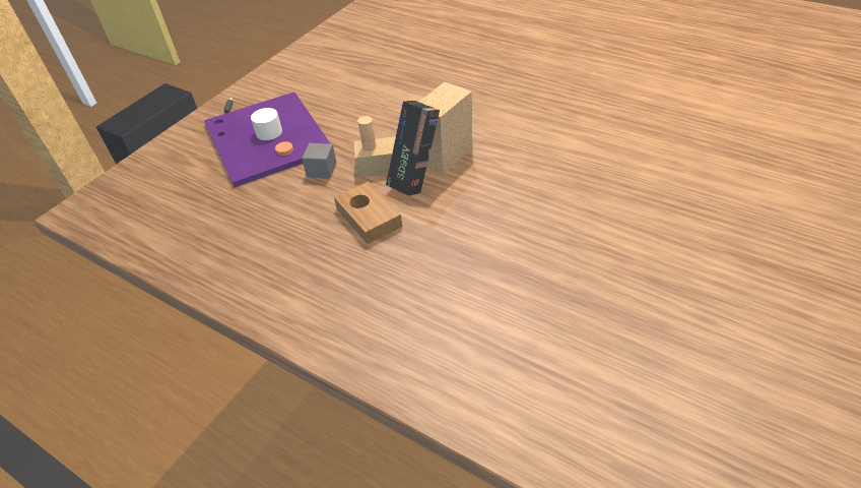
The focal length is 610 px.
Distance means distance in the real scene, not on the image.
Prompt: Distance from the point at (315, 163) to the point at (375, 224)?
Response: 6.4 inches

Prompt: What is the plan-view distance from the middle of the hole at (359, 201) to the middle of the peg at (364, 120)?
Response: 4.2 inches

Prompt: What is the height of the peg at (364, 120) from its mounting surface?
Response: 1.9 inches

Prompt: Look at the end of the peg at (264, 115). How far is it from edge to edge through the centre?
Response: 1.7 inches

